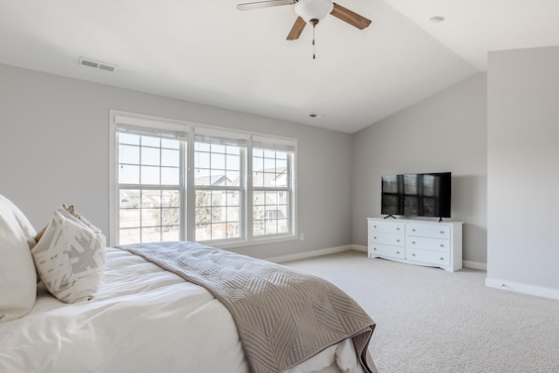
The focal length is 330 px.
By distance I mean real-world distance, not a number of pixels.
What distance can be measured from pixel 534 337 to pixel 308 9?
2904mm

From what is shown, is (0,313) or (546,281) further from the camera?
(546,281)

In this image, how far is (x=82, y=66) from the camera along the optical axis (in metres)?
3.37

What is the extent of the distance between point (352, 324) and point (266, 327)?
488mm

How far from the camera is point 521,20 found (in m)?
3.05

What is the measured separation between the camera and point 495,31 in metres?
3.34

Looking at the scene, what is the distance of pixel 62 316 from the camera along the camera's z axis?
1.13 m

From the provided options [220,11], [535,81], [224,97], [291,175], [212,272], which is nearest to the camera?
[212,272]

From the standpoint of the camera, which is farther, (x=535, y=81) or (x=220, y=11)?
(x=535, y=81)

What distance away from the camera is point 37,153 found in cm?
334

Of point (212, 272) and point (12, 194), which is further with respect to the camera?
point (12, 194)

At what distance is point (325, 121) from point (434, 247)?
2681 mm

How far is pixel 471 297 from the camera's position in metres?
3.38

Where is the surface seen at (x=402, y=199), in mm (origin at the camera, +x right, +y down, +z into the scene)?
(2004, 213, 5294)

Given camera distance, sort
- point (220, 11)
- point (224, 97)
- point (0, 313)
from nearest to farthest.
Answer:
1. point (0, 313)
2. point (220, 11)
3. point (224, 97)

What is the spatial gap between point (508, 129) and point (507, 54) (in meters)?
0.83

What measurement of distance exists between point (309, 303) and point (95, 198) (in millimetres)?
3076

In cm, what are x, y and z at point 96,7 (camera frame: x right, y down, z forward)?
(-147, -144, 267)

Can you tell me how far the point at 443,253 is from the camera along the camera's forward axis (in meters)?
4.65

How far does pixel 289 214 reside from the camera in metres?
5.53

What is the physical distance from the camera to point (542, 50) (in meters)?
3.41

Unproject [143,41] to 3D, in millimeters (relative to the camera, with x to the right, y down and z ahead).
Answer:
(-1274, -1366, 3113)

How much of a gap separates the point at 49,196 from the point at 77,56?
4.70 ft
